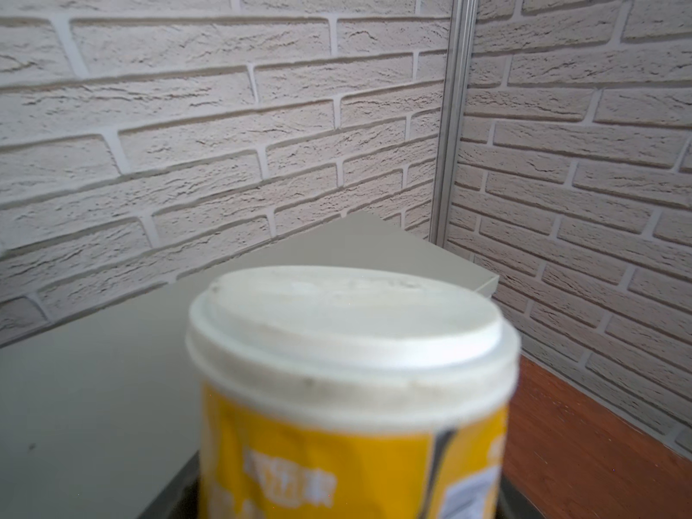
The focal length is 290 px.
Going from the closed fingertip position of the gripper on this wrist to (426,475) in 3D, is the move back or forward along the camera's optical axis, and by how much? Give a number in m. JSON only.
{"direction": "back", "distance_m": 0.042}

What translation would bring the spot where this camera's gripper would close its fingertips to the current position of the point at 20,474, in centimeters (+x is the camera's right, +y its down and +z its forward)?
(-18.4, 6.1, 6.6)

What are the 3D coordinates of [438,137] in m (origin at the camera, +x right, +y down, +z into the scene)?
(0.202, -0.248, 0.657)

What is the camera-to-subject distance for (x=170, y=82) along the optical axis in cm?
33.9

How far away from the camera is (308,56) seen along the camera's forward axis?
0.425 m

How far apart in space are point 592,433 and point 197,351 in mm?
680

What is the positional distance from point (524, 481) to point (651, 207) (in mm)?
425

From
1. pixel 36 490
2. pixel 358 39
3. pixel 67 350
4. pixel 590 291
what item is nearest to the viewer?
pixel 36 490

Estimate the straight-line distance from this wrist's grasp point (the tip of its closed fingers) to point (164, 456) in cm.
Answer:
13.4

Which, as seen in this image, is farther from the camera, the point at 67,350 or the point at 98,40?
the point at 98,40

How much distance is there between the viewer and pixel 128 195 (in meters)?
0.354

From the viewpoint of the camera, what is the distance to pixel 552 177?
53.1 centimetres

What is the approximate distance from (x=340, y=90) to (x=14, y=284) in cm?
48.4

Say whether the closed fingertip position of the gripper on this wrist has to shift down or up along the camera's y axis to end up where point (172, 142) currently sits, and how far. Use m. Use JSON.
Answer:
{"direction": "up", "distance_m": 0.189}

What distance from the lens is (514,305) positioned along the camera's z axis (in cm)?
67.5

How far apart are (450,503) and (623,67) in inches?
23.16

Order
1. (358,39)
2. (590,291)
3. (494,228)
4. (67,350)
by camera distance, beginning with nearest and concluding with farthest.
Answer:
(67,350) → (358,39) → (590,291) → (494,228)

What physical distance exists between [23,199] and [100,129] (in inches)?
4.03

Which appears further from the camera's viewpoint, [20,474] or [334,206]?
[334,206]

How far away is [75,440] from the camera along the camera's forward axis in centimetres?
17.2

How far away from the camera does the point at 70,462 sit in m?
0.162

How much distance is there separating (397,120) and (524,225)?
32.0 cm

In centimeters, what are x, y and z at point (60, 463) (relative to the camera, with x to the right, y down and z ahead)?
(-16.7, 11.2, 16.1)

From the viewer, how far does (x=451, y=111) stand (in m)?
0.618

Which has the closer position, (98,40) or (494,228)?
(98,40)

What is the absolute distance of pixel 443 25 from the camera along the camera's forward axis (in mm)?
553

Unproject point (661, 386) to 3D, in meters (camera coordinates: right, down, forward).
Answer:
(0.536, 0.202, 0.503)
